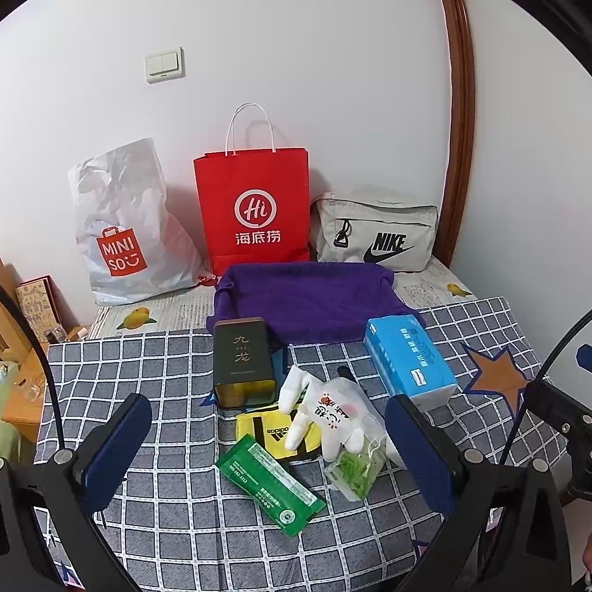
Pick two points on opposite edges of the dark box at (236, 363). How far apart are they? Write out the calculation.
Actual size ~ 7.5 cm
Edges: (213, 366), (271, 359)
Apparent size = sqrt((271 - 213)**2 + (366 - 359)**2) = 58 px
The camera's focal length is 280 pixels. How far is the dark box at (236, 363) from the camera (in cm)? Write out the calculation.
Distance = focal length * actual size / apparent size = 280 * 7.5 / 58 = 36.2 cm
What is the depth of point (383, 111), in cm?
54.3
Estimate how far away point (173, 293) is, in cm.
59.5
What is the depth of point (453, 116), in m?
0.528
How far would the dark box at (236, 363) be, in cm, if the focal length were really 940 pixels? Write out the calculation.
Distance = focal length * actual size / apparent size = 940 * 7.5 / 58 = 121.6 cm
